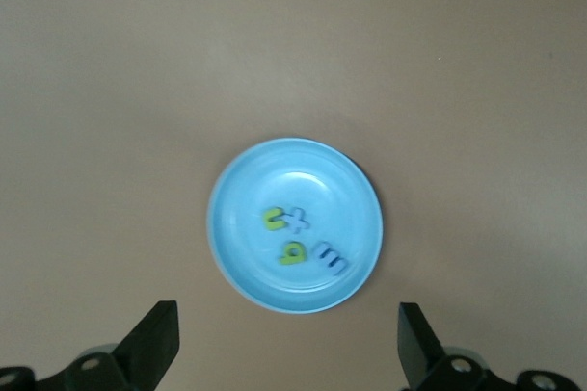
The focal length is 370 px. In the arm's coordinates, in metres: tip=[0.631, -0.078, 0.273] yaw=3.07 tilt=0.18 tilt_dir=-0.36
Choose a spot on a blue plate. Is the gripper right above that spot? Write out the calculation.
Blue plate: pixel (296, 226)
Where the gripper would land: (343, 227)
Error right in the picture: about -0.055 m
Error up in the picture: about 0.001 m
Picture right, in the arm's axes = (cos(yaw), sin(yaw)) = (cos(3.07), sin(3.07)) = (-0.997, 0.072)
Picture up, in the arm's axes = (-sin(yaw), cos(yaw)) = (-0.072, -0.997)
Move = error right * picture right + error up * picture up = -0.055 * (-0.997, 0.072) + 0.001 * (-0.072, -0.997) = (0.055, -0.005) m
Goal = tip + move = (0.631, -0.078) + (0.055, -0.005) = (0.686, -0.083) m
Length of the move = sqrt(0.055^2 + (-0.005)^2) = 0.055 m
Lined up (within 0.02 m)? 0.055 >= 0.02, so no
